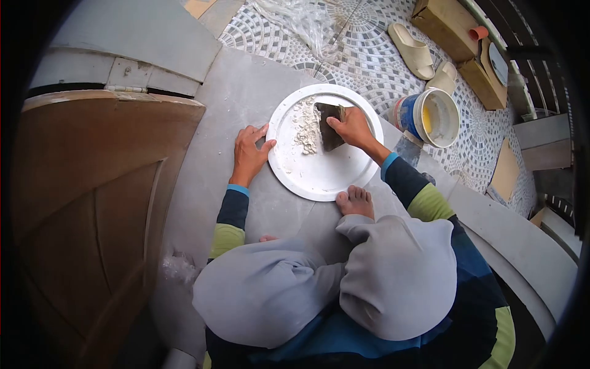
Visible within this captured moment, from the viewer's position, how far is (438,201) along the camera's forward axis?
0.270 m

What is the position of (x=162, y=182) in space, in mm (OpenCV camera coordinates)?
(-355, -27, 400)

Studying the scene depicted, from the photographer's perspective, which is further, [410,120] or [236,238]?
[410,120]

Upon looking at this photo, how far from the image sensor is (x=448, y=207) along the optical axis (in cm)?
26.3

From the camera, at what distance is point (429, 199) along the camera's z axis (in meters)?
0.279

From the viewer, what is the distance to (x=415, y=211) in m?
0.304

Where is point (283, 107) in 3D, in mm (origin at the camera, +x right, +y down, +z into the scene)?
(-36, -201, 411)

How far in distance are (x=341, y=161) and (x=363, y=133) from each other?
0.129 m

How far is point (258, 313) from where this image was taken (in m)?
0.163

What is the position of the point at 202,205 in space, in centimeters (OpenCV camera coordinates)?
(-28.8, 3.6, 51.5)

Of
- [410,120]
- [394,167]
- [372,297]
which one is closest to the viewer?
[372,297]

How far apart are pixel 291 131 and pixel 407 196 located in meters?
0.300

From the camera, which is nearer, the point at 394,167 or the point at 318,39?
the point at 394,167

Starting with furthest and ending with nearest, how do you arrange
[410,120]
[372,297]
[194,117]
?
[410,120] → [194,117] → [372,297]

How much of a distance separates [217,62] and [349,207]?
20.66 inches

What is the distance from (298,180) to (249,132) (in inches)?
6.89

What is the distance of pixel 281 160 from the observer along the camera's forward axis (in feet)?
1.530

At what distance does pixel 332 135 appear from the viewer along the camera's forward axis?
420mm

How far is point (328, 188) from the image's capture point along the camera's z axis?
0.500m

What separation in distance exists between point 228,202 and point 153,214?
27.3 cm

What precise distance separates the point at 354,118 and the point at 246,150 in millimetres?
234

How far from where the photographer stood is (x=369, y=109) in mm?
417
